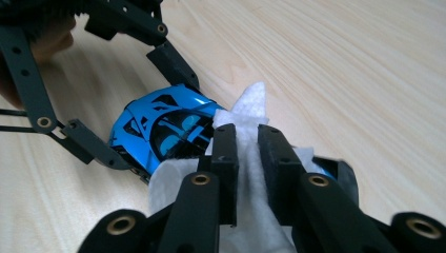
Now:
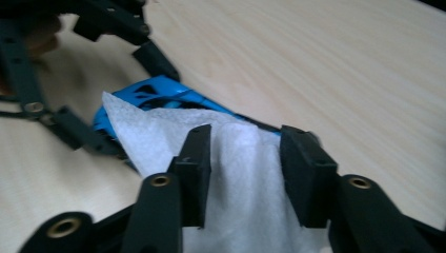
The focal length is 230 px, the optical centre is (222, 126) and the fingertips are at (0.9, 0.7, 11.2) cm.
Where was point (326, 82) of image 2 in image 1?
[360, 90]
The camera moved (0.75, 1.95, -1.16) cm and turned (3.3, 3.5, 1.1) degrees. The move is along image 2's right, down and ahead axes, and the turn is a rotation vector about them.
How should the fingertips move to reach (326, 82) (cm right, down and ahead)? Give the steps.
Same point in image 1: (360, 90)
Lens distortion: small
With the camera's turn undone = (360, 90) rotated by (-3.3, -3.5, -1.1) degrees = (340, 102)
Parallax in y = 102 − 82 = 20 px
Pixels from centre = 102 − 126 = -24 px
Depth = (focal length × move down − pixels from centre × move ahead) / parallax = (230 × 1.95 − (-24) × (-1.16)) / 20 = (448.5 − 27.84) / 20 = 420.66 / 20 = 21.0 cm
Right of the camera = (x − centre x) × depth / focal length = (326 − 222) × 21.0 / 230 = 9.5 cm
Down from the camera = (y − centre y) × depth / focal length = (82 − 126) × 21.0 / 230 = -4.0 cm
Offset = (right, down, depth) − fingertips = (9.5, -4.0, 21.0) − (0.9, 0.7, 11.2) = (8.6, -4.7, 9.8) cm
Between the fingers? no
